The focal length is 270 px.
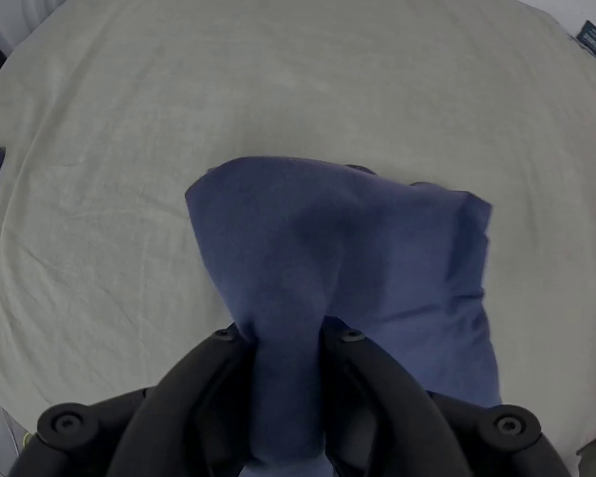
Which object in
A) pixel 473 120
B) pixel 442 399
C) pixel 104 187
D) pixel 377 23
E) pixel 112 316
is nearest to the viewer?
pixel 442 399

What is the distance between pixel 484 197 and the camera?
0.22m

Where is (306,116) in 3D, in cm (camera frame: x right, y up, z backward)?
(0.8, 10.8, -22.4)

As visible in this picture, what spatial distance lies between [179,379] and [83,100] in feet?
1.04

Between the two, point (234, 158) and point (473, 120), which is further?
point (473, 120)

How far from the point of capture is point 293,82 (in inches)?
9.17

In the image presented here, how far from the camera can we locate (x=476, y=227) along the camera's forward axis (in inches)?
7.66

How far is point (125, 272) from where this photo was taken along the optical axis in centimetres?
18.2

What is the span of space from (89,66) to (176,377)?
375mm

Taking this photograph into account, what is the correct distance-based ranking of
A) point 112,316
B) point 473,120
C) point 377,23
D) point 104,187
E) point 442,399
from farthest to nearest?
point 377,23
point 473,120
point 104,187
point 112,316
point 442,399

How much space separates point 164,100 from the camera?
0.22m

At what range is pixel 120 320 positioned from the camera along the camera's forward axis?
0.568 feet

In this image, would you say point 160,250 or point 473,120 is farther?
point 473,120

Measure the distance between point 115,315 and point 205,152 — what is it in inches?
5.95

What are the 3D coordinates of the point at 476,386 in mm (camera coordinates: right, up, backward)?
(142, -124, -170)

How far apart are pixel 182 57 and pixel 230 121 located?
0.12 m

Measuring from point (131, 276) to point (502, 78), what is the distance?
50.6cm

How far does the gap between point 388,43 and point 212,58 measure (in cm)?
21.3

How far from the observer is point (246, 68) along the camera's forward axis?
0.23 metres

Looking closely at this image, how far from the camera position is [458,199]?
0.20 meters

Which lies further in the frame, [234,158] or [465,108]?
[465,108]

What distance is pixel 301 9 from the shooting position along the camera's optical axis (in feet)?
0.89

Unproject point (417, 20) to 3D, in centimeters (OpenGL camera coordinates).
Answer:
(18.4, 31.8, -29.0)
